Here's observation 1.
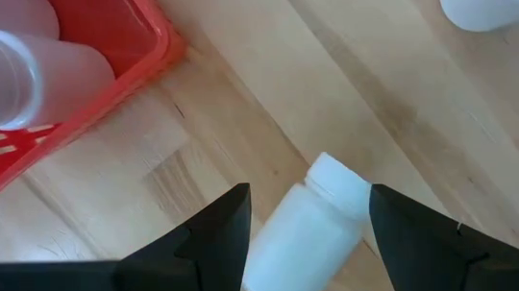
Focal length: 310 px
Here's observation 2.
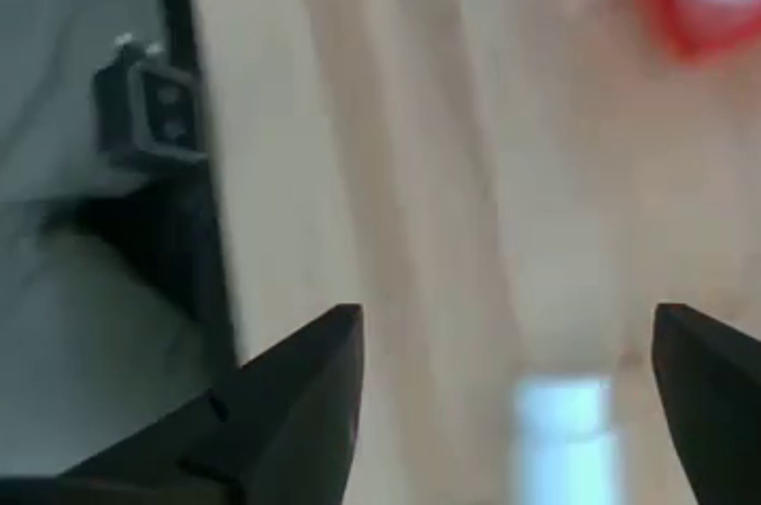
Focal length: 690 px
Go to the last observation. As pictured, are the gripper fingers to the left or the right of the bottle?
left
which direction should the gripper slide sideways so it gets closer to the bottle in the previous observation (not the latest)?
left
